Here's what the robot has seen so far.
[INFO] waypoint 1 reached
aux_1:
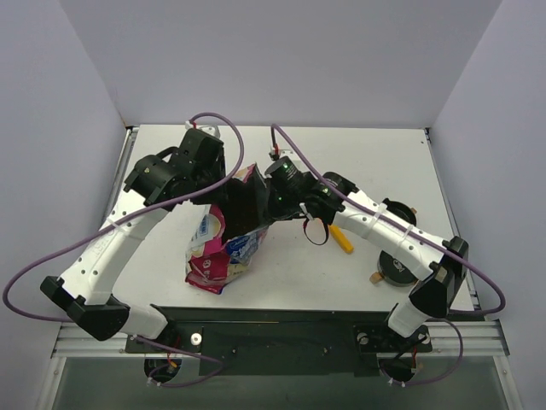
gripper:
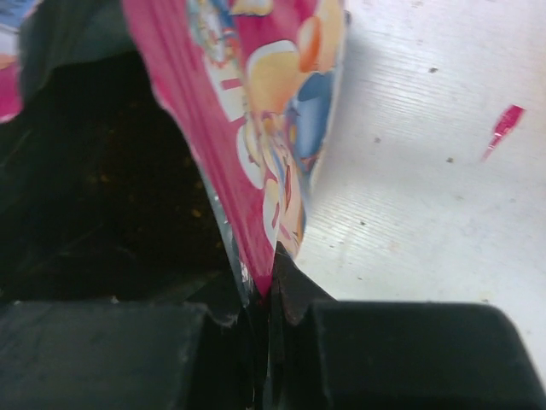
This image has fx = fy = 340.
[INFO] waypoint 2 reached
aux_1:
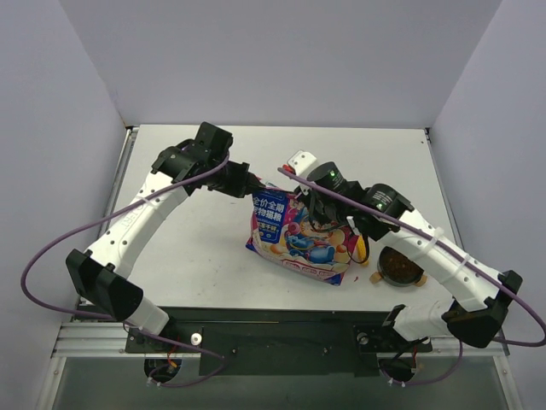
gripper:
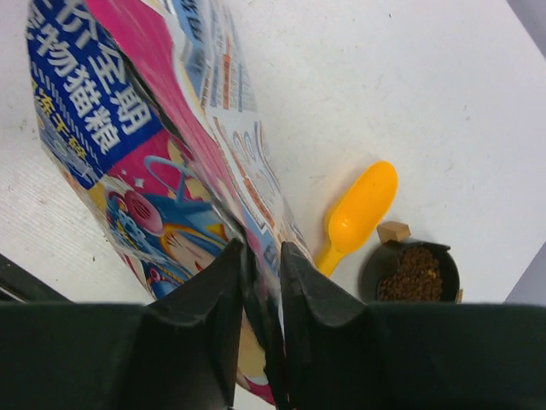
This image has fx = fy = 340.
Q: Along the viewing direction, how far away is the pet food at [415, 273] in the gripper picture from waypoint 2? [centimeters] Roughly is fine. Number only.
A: 45
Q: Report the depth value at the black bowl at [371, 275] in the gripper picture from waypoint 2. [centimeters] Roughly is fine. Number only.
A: 43
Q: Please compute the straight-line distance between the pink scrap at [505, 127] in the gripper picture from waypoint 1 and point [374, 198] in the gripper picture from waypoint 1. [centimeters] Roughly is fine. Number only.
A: 13
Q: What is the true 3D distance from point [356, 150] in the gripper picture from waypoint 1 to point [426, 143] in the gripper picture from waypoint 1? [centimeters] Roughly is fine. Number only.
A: 6
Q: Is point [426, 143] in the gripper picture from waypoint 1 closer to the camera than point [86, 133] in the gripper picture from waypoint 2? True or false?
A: False
